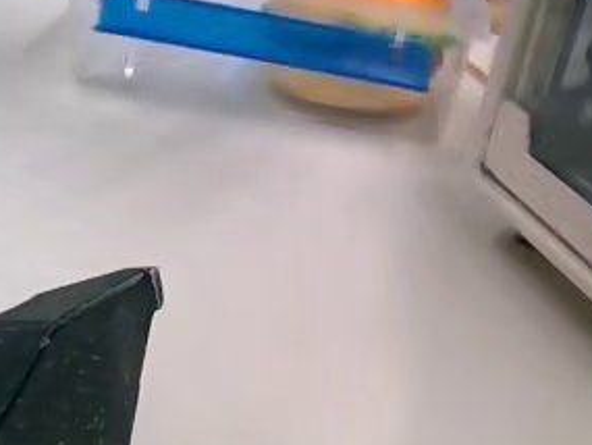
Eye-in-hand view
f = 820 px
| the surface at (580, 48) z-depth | 11.4in |
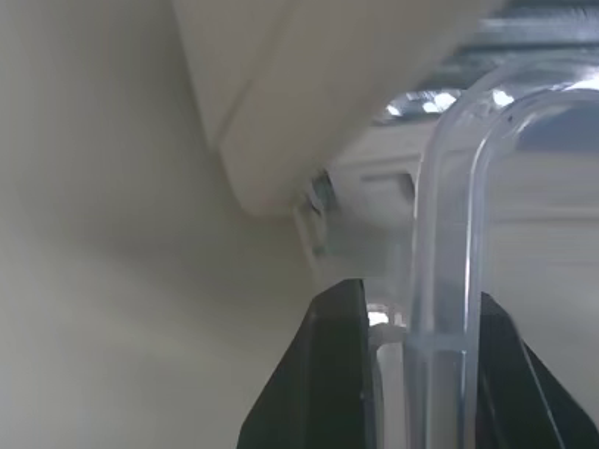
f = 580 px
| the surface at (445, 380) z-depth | 2.9in |
